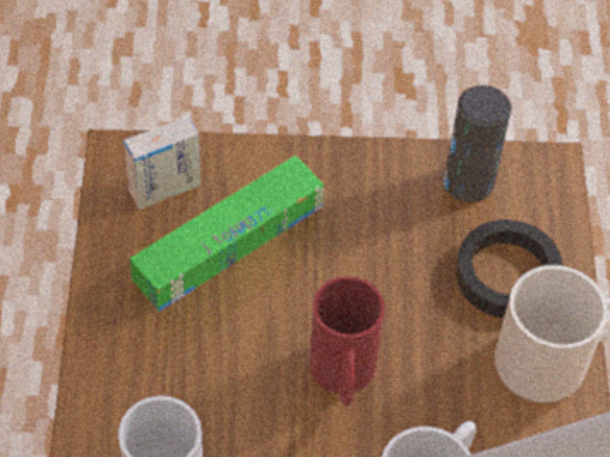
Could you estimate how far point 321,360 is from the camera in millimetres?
1429

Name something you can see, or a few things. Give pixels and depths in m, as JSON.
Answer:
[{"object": "box", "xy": [163, 161], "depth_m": 1.532}, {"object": "mug", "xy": [345, 351], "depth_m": 1.385}]

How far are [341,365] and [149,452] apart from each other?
196mm

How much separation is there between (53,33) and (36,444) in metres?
0.853

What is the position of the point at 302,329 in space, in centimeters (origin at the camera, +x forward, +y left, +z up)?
(150.3, 0.3, -9.9)

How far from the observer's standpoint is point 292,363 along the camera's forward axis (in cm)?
148.1

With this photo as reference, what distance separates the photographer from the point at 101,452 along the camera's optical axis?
1420 millimetres

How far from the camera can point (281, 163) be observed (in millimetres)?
1617

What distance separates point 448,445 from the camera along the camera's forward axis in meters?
1.357

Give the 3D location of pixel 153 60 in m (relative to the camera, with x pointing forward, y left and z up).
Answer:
(2.821, 0.280, 0.310)

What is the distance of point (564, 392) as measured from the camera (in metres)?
1.460

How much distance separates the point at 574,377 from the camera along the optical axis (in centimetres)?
144.1

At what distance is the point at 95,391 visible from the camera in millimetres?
1457
